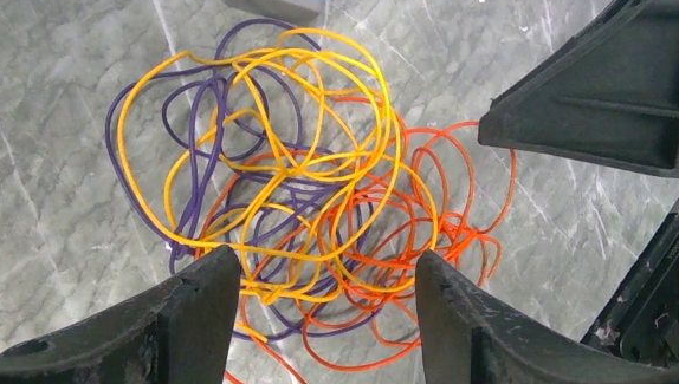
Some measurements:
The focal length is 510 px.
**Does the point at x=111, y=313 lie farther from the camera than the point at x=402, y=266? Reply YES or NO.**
NO.

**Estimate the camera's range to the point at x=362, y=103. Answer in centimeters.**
26.9 cm.

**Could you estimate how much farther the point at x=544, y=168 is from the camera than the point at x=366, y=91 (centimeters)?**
5.3 cm.

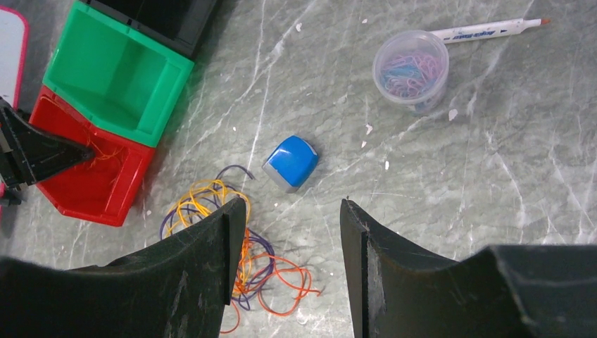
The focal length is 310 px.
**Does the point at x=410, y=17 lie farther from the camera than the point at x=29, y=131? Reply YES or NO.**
NO.

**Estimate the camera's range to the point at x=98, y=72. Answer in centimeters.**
45.1 cm.

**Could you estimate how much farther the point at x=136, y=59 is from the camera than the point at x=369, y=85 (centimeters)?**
13.9 cm.

